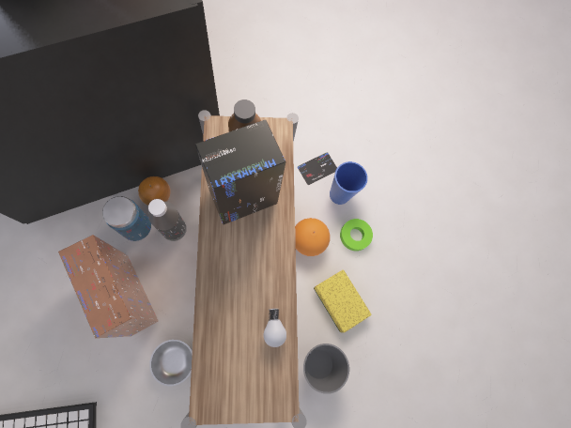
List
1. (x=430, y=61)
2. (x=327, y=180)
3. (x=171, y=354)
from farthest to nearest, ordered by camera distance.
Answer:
(x=430, y=61), (x=327, y=180), (x=171, y=354)

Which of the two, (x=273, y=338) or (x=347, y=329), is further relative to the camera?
(x=347, y=329)

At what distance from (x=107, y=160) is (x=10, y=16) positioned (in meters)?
0.30

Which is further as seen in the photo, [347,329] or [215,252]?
[347,329]

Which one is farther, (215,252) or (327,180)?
(327,180)

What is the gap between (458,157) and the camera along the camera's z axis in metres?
0.98

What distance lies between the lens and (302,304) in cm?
84.3

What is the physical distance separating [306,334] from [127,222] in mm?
427

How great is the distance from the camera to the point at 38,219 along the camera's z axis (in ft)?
2.75

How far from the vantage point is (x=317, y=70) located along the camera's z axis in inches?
39.91

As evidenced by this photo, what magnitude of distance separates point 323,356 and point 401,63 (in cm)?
76.9

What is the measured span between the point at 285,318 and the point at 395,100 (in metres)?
0.67

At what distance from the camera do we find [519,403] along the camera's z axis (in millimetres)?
824

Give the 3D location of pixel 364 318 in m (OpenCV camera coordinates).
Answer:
(0.164, 0.216, 0.812)

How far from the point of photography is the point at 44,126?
579 millimetres

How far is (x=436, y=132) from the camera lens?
39.01 inches

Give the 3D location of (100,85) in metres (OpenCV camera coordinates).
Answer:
(-0.262, -0.181, 0.548)

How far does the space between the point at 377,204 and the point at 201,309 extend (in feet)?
1.66

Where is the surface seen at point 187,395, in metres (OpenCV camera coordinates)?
(-0.194, 0.359, 0.775)

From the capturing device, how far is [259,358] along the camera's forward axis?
579mm

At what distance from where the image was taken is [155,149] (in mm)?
768

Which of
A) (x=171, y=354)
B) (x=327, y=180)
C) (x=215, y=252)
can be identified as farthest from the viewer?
(x=327, y=180)

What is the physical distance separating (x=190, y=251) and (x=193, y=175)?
176 millimetres
